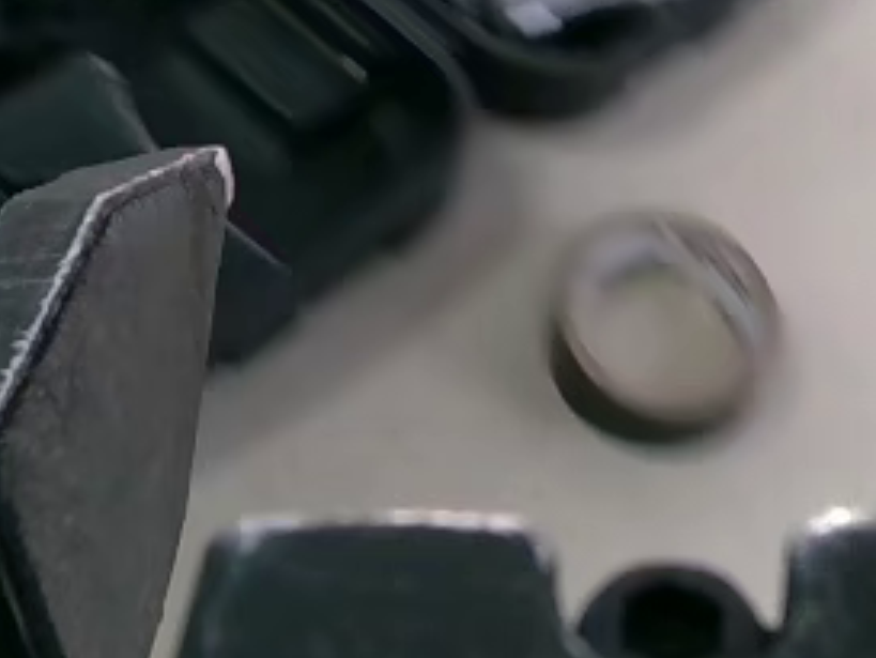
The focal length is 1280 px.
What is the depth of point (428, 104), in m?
0.29
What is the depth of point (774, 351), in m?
0.26
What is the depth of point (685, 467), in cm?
24.6
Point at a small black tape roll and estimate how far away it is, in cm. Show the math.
Position in the image: (662, 322)
Opposite edges: (550, 327), (781, 327)
Span in pixels = 781 - 550 = 231 px
Actual span: about 4.9 cm
Distance = focal length * actual span / span in pixels = 1280 * 4.9 / 231 = 27.2 cm
